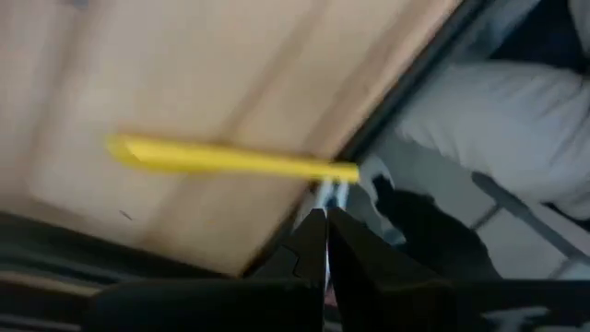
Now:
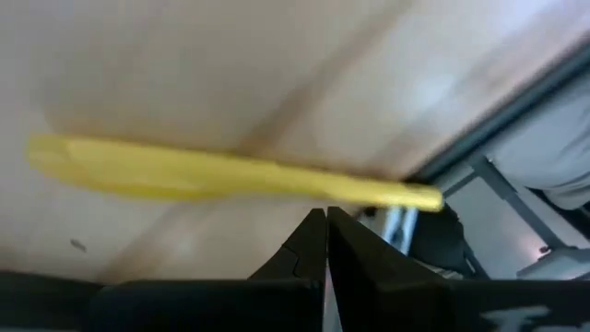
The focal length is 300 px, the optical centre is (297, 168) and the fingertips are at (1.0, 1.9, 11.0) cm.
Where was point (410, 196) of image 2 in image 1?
[341, 174]
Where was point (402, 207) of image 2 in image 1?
[335, 181]
